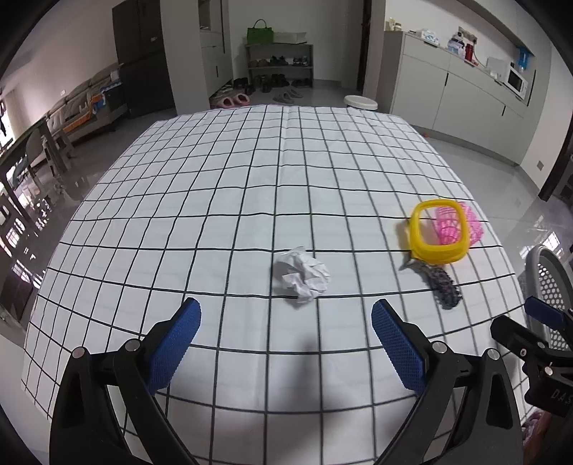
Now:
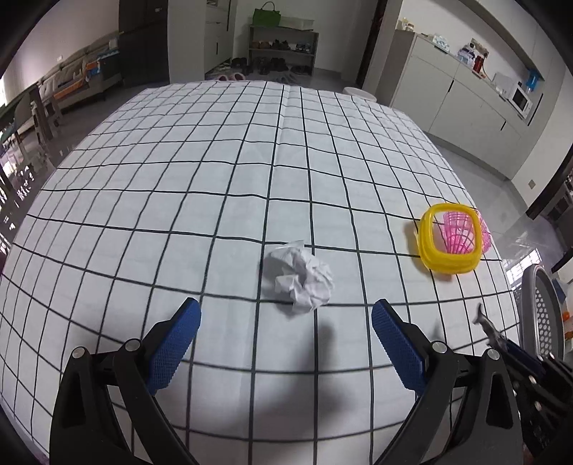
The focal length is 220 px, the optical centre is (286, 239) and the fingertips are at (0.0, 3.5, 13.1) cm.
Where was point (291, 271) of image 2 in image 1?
[293, 271]
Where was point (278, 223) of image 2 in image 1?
[283, 235]
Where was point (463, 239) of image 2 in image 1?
[452, 230]
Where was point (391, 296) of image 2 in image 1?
[385, 287]
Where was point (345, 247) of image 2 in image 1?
[342, 249]
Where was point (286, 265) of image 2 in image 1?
[289, 266]
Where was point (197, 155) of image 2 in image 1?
[212, 182]
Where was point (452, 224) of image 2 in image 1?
[442, 218]
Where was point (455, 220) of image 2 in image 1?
[444, 214]
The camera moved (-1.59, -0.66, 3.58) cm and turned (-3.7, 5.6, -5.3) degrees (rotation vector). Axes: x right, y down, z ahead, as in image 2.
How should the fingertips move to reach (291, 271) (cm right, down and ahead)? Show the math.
Match in image 1: (293, 271)
Lens distortion: small
Corrected for the turn = (293, 271) rotated by (3.7, -5.6, 5.3) degrees = (269, 256)
Parallax in x = 269 − 291 = -22 px
Pixels from centre = 269 − 286 = -17 px
Depth = (focal length × move right − pixels from centre × move ahead) / parallax = (220 × (-1.59) − (-17) × 3.58) / (-22) = (-349.8 − (-60.86)) / (-22) = -288.94 / (-22) = 13.1 cm
Right of the camera = (x − centre x) × depth / focal length = (291 − 286) × 13.1 / 220 = 0.3 cm
Down from the camera = (y − centre y) × depth / focal length = (271 − 239) × 13.1 / 220 = 1.9 cm
Offset = (right, down, depth) − fingertips = (0.3, 1.9, 13.1) − (0.0, 3.5, 13.1) = (0.3, -1.6, 0.0) cm
Between the fingers? maybe
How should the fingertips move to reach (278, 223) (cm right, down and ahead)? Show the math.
Match in image 1: (283, 235)
Lens distortion: too large to triangulate
Depth by eye ≈ 18.0 cm
Right of the camera = (x − centre x) × depth / focal length = (278 − 286) × 18.0 / 220 = -0.7 cm
Down from the camera = (y − centre y) × depth / focal length = (223 − 239) × 18.0 / 220 = -1.3 cm
Offset = (right, down, depth) − fingertips = (-0.7, -1.3, 18.0) − (0.0, 3.5, 13.1) = (-0.7, -4.8, 4.9) cm
Between the fingers? no
